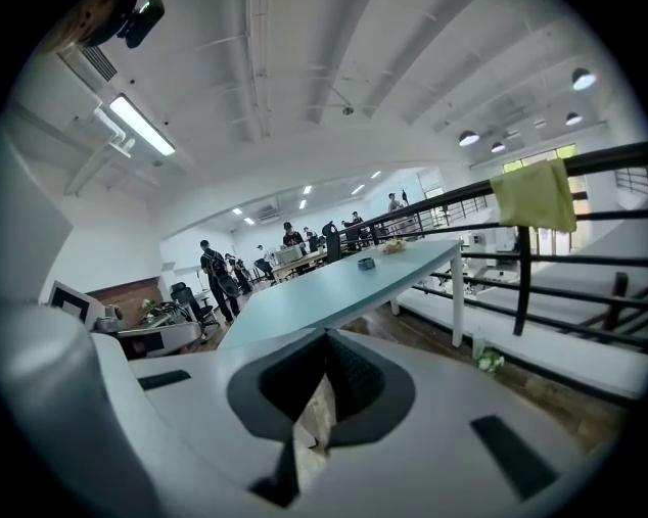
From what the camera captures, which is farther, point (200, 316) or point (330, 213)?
point (330, 213)

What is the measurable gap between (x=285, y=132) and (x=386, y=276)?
3659mm

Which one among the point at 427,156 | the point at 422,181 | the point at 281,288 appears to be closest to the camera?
the point at 281,288

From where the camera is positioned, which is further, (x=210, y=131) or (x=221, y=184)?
(x=221, y=184)

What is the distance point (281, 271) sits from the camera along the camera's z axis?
2.458 m

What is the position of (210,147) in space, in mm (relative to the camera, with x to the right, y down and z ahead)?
(-2261, -2194, 2245)

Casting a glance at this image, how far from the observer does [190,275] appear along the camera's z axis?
11.435ft

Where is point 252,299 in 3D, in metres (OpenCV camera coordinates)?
(-0.466, 0.270, 0.951)

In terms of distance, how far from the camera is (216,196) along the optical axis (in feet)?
8.423

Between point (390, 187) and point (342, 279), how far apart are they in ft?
17.472

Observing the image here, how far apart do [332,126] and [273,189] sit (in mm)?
2103

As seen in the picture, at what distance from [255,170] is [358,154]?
2294 millimetres

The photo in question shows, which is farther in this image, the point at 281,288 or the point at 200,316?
the point at 200,316

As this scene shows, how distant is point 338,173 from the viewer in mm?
3047

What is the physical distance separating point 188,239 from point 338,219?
5.077m

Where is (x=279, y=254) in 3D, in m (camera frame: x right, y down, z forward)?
(-0.802, -0.073, 2.731)

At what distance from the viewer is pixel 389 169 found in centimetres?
344.7

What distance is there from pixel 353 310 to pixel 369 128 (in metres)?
4.493

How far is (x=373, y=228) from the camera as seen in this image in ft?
5.617

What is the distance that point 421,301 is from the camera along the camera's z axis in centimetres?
133.7

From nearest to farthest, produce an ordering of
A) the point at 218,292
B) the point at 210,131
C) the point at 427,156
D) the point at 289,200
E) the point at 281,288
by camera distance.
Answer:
the point at 281,288 < the point at 210,131 < the point at 218,292 < the point at 427,156 < the point at 289,200

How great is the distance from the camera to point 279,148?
2733 mm

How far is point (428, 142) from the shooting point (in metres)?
3.547
